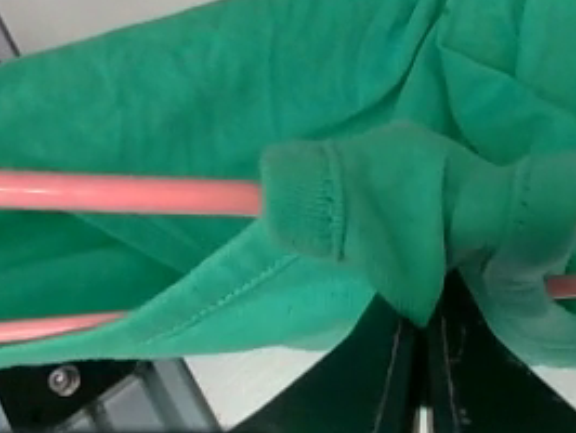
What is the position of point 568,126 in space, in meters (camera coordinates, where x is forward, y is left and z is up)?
(0.302, -0.104, 0.034)

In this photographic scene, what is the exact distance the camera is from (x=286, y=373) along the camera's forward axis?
384 millimetres

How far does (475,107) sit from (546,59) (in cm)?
3.3

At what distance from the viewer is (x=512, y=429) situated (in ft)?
0.253

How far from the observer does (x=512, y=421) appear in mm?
79

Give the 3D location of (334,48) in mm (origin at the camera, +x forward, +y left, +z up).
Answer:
(333, -19, 66)

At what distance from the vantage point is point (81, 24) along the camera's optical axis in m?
0.471

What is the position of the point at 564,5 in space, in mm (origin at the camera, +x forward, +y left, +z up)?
(314, -107, 82)

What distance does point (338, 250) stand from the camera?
0.115m

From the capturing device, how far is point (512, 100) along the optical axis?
313 millimetres

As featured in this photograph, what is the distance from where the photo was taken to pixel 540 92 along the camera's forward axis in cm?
31.4

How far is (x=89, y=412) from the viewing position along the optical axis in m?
0.405

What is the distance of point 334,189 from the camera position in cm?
11.5
